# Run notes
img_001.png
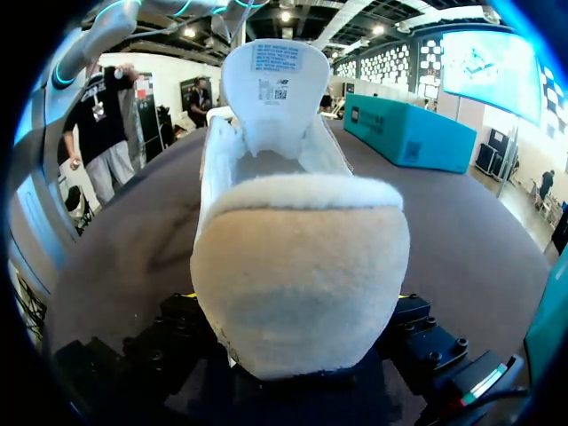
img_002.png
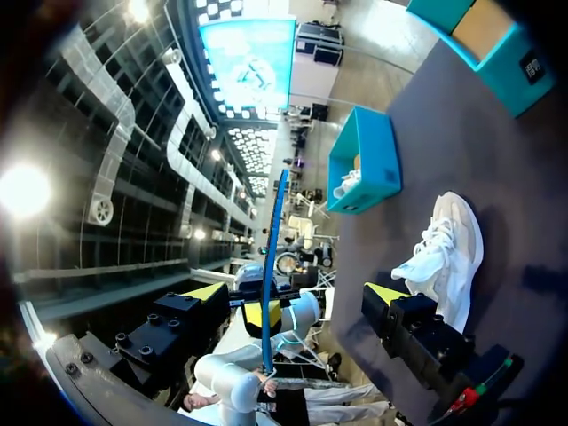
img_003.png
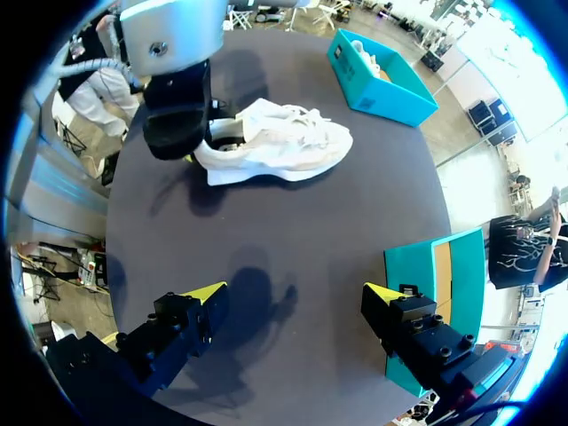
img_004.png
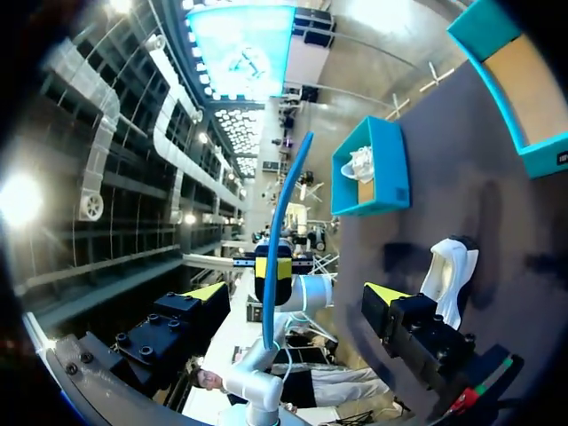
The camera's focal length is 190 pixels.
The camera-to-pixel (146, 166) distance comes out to 142 inches.
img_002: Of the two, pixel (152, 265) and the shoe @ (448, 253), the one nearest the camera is the shoe @ (448, 253).
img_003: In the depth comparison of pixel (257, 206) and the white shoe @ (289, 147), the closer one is the white shoe @ (289, 147).
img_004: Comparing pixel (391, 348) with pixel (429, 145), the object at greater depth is pixel (429, 145).
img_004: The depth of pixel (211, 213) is 278 inches.
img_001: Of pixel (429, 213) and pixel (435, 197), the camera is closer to pixel (429, 213).
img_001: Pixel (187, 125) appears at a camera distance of 129 inches.
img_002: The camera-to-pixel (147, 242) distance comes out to 153 inches.
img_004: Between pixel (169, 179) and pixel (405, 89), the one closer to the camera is pixel (405, 89).
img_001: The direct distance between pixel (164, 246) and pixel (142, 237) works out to 2 inches.
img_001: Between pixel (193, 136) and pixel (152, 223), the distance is 23 inches.
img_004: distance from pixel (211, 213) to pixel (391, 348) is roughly 308 inches
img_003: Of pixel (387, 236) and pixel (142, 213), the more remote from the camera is pixel (387, 236).
